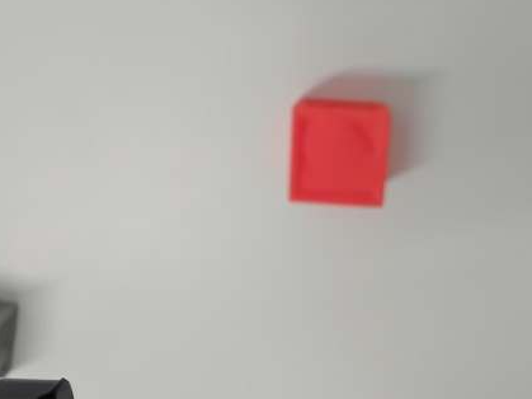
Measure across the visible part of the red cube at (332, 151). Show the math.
Physical size: about 5.3 cm
Edge pixels: (292, 149), (387, 155)
Apparent size = sqrt((387 - 292)^2 + (155 - 149)^2) = 95 px
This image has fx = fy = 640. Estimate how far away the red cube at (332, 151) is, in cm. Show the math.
Distance = focal length * physical size / apparent size = 640 * 5.3 / 95 = 35.7 cm
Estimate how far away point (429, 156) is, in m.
0.408
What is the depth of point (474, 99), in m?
0.399
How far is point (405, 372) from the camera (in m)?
0.451
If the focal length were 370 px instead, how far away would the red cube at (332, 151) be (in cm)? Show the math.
Distance = focal length * physical size / apparent size = 370 * 5.3 / 95 = 20.6 cm
